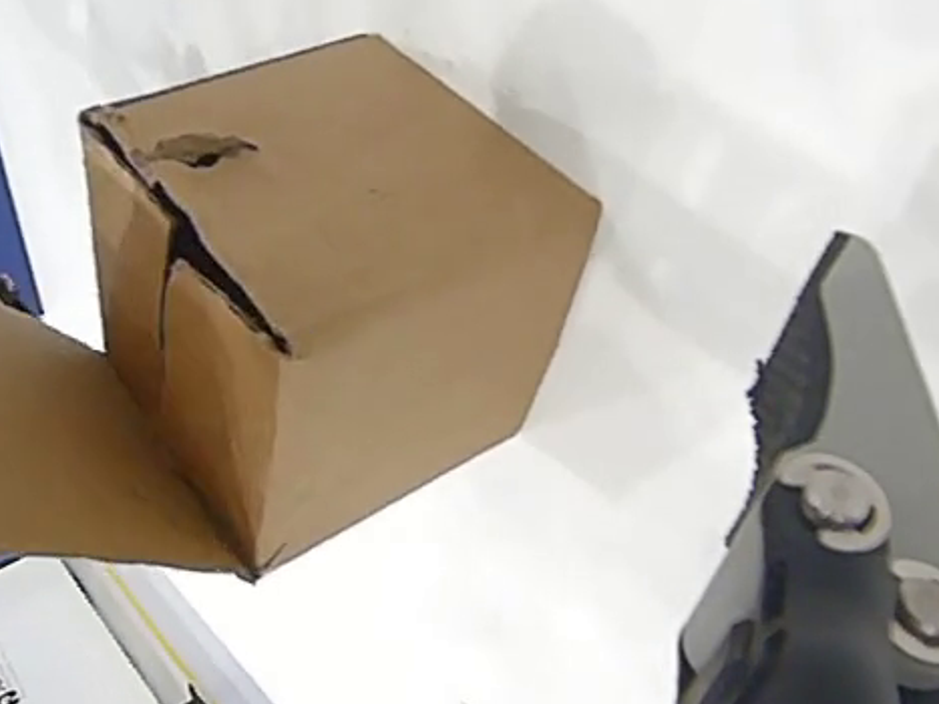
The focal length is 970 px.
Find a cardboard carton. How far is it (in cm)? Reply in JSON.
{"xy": [334, 266], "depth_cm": 18.0}
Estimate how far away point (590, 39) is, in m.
0.192
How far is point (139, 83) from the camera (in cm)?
39.7
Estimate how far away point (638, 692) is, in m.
0.247
